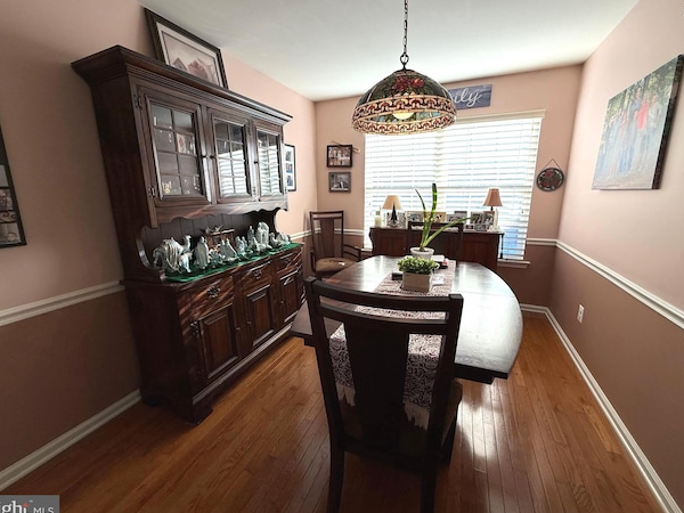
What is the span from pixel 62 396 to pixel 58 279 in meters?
0.64

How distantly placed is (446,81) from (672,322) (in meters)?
2.87

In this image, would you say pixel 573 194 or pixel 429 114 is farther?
pixel 573 194

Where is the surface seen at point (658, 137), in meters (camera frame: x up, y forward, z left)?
(0.63, 1.53, -1.66)

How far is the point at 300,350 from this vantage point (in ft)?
8.46

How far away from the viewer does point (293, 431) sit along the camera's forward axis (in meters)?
1.71

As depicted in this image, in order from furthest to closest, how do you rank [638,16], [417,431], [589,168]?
[589,168] > [638,16] > [417,431]

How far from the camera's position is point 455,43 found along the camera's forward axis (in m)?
2.29

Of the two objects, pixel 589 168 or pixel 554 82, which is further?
pixel 554 82

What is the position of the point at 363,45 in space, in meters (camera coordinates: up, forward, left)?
(1.70, 2.26, -0.17)

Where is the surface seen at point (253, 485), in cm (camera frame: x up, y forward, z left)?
(-111, 140, 43)

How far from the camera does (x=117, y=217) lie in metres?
1.64

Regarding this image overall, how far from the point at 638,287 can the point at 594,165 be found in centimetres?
118

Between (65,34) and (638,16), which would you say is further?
(638,16)

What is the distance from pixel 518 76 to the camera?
2.94 m

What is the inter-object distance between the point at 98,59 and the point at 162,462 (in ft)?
6.82

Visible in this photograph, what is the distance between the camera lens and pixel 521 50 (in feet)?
8.00

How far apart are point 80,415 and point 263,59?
116 inches

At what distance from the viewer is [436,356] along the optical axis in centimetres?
101

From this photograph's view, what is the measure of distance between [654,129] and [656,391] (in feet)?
4.44

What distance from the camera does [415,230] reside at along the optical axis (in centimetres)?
275

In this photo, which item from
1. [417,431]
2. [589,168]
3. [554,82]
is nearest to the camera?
[417,431]

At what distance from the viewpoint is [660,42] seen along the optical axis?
5.27ft
